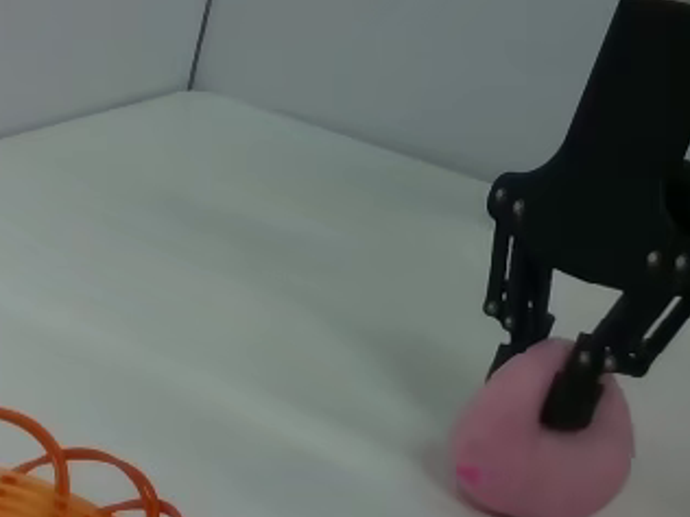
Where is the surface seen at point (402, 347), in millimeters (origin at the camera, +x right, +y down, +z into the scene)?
(27, 41, 620)

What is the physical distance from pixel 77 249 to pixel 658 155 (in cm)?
30.2

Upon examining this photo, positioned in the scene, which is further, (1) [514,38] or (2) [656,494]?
(1) [514,38]

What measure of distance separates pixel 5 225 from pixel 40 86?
0.537 feet

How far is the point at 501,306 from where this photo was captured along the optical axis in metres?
0.50

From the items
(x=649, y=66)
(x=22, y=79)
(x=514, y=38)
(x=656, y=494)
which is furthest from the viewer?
(x=514, y=38)

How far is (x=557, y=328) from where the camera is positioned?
69.1cm

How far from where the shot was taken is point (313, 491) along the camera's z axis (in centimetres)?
47.9

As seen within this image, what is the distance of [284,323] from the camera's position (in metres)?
0.61

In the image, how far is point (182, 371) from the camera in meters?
0.54

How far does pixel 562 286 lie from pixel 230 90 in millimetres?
329

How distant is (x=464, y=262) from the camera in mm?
751

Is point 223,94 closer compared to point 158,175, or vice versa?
point 158,175

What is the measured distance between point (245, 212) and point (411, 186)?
15.5 cm

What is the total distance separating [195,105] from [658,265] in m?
0.53

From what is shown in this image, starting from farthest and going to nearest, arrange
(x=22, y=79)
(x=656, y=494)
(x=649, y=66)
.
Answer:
(x=22, y=79), (x=656, y=494), (x=649, y=66)

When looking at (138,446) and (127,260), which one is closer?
(138,446)

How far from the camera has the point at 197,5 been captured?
0.94m

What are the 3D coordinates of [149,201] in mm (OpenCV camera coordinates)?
(-106, -31, 721)

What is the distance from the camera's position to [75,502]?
34.7 centimetres

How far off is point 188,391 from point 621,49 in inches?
8.25

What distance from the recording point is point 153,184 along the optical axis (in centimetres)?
74.9

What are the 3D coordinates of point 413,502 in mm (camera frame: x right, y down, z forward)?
(25, 90, 491)
